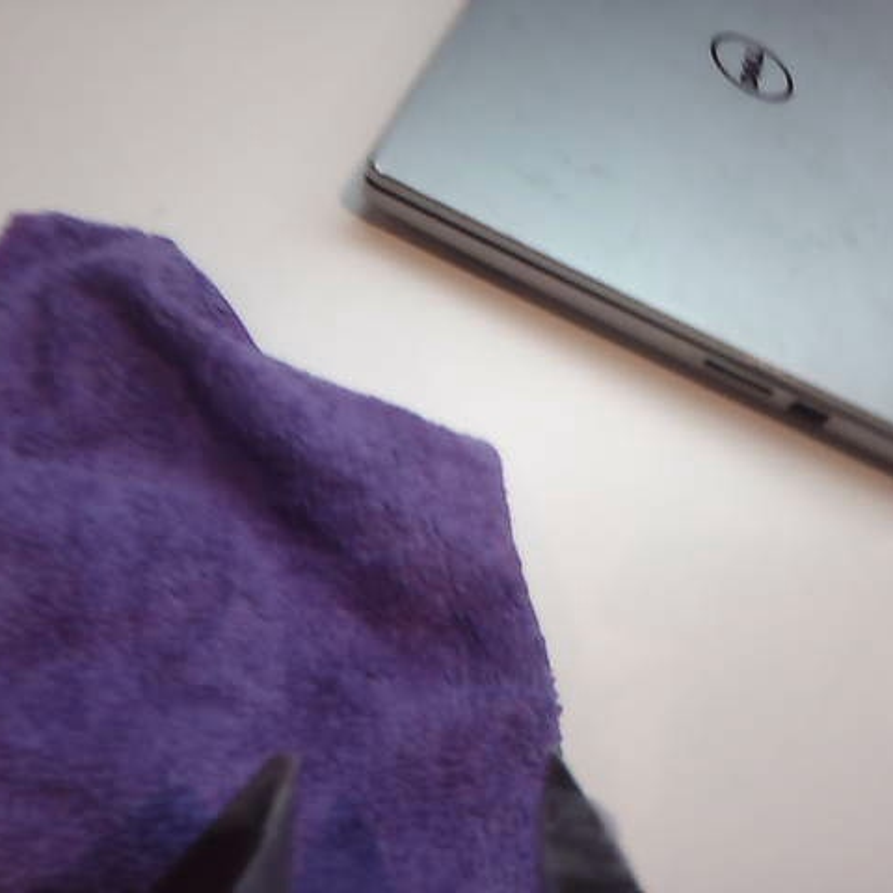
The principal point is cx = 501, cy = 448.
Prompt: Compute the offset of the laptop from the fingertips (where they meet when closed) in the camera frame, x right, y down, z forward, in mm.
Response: (90, -125, 206)

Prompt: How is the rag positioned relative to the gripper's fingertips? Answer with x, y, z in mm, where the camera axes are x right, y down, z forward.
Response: (-48, -9, 70)

